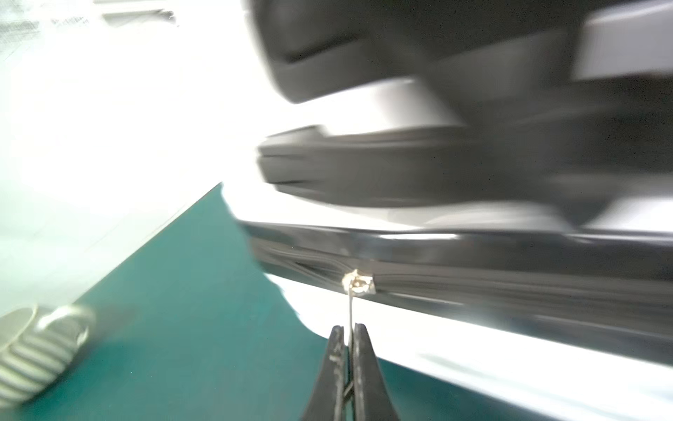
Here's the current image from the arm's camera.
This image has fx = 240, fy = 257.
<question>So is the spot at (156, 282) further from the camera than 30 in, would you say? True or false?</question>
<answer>false</answer>
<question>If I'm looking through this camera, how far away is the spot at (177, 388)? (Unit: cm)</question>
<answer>26.6 cm</answer>
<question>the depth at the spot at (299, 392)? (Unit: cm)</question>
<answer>23.2 cm</answer>
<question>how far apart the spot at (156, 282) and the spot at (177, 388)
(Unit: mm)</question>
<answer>221 mm</answer>
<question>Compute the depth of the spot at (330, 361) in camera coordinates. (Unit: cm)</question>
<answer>7.3 cm</answer>
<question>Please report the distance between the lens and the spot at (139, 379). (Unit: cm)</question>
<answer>28.5 cm</answer>
